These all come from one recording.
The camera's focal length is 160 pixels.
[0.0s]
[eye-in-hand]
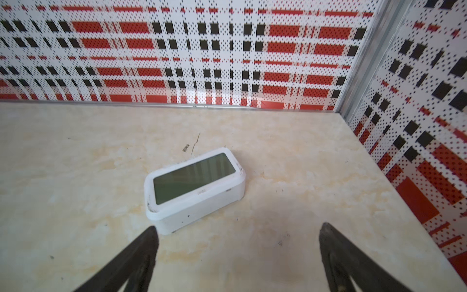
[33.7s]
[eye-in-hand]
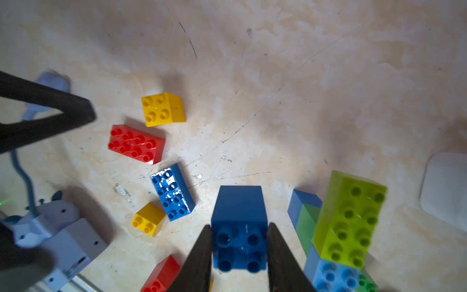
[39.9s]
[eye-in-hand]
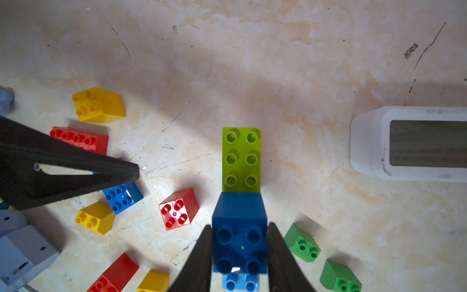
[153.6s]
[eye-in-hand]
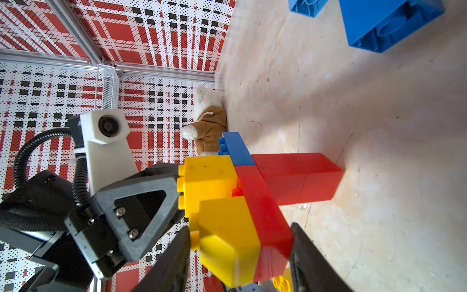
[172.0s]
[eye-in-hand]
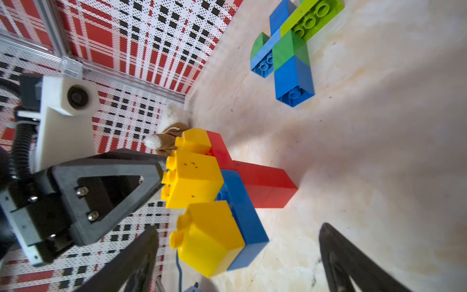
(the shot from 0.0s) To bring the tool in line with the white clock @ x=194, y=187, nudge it left.
